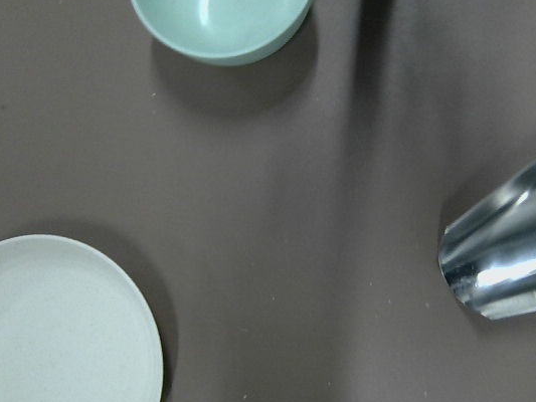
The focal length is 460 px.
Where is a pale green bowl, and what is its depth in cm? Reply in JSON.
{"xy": [215, 30], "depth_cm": 35.1}
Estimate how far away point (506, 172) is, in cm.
32.5
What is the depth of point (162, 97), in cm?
35.7
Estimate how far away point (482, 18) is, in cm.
33.9
